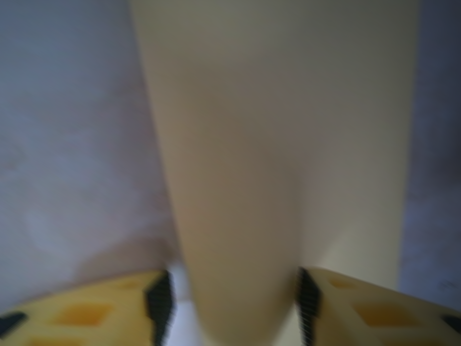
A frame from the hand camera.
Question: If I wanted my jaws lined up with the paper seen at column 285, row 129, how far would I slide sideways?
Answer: Right by 0.6 inches

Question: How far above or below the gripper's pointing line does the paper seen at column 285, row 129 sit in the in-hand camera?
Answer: Up by 1.6 inches

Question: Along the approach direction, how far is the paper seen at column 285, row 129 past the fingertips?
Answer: 0.7 inches

